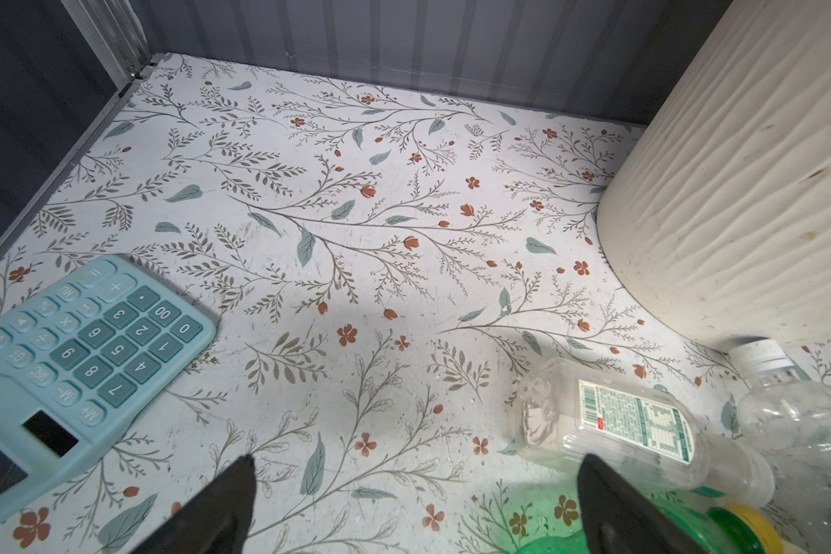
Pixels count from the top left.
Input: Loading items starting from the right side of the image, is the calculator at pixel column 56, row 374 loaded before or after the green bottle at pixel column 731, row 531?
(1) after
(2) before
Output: (1) after
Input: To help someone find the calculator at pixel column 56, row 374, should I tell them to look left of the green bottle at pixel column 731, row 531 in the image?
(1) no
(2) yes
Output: (2) yes
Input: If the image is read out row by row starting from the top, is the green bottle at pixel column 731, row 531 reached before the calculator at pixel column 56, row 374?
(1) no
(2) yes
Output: (1) no
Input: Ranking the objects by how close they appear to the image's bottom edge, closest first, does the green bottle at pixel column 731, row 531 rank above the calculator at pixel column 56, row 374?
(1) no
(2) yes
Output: (2) yes
